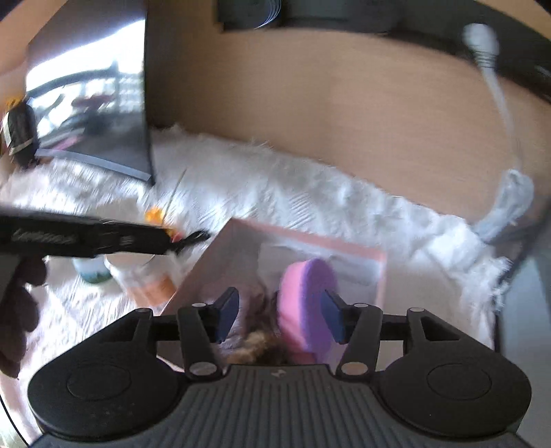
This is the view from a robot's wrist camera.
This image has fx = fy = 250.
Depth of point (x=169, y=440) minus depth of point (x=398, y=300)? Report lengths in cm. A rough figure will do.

Around -27 cm

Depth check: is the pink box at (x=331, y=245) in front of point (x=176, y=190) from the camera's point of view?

Yes

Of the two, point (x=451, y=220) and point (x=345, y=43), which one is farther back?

Point (x=451, y=220)

